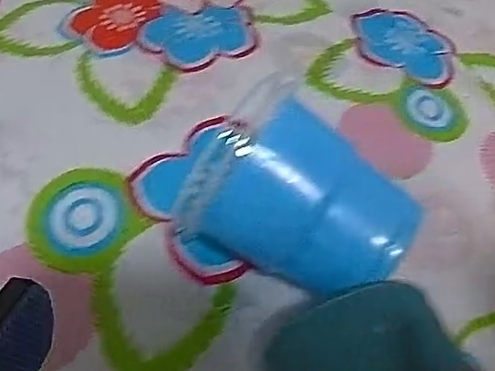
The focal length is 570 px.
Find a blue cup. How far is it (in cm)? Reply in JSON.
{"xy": [280, 191], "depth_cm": 19.9}
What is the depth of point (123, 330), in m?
0.208
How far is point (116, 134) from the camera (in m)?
0.280
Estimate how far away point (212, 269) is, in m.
0.236
